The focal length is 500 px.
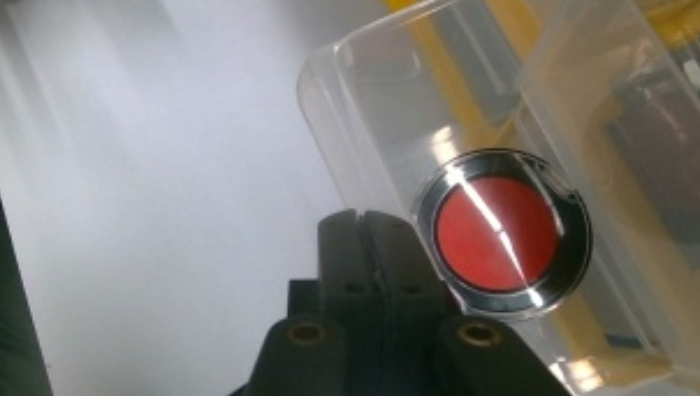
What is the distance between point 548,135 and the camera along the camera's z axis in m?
0.21

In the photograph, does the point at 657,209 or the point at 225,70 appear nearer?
the point at 657,209

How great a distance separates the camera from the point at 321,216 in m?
0.31

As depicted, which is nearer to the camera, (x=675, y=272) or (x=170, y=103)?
(x=675, y=272)

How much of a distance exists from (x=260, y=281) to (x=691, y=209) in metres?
0.22

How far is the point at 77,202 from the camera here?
1.057 ft

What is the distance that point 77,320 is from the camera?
302 mm

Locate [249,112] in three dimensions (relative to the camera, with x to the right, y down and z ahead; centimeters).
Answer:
(-6.7, -5.7, 33.3)

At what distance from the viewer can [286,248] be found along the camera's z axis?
1.014 ft

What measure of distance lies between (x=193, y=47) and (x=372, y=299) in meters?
0.31

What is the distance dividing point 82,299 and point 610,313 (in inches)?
11.94

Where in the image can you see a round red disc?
[501,230]

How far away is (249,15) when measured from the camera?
351 millimetres

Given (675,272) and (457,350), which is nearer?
(457,350)

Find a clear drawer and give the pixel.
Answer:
(402, 110)

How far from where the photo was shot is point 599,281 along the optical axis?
10.09 inches

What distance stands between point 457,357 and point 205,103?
30.4cm

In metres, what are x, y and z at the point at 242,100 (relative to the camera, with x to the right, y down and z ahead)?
(-0.072, -0.065, 0.335)

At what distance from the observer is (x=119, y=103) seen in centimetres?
34.0
